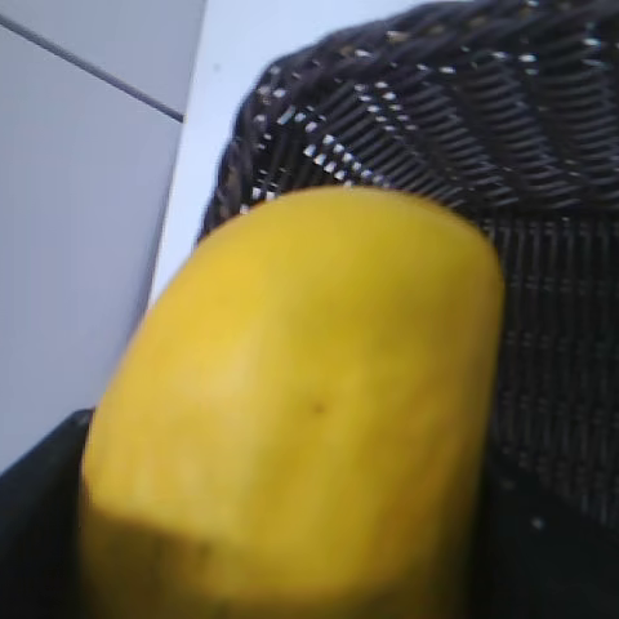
Input: Which ways, and how much each, should the gripper shift so its fingertips land on the mango at (301, 413) in millimetres?
Output: Right 4 millimetres, up 31 millimetres, back 33 millimetres
